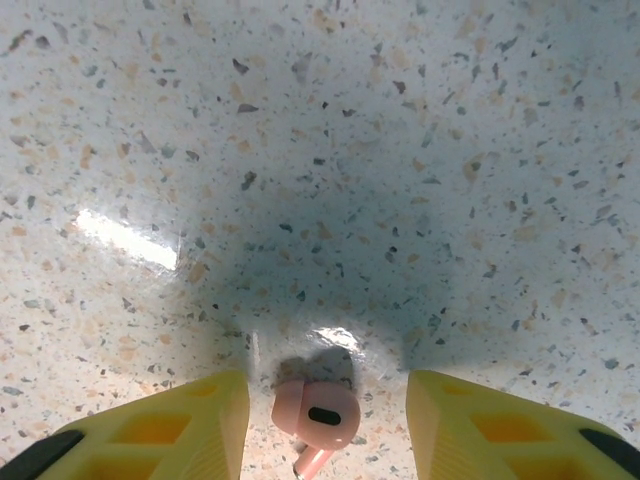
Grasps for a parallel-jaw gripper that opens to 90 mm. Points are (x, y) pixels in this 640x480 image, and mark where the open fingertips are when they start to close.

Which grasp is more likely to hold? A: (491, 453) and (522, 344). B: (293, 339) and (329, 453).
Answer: B

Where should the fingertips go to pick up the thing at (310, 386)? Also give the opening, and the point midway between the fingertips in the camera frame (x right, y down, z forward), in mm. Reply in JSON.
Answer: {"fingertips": [[316, 340], [316, 453]], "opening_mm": 36, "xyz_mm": [-1, 39, 98]}

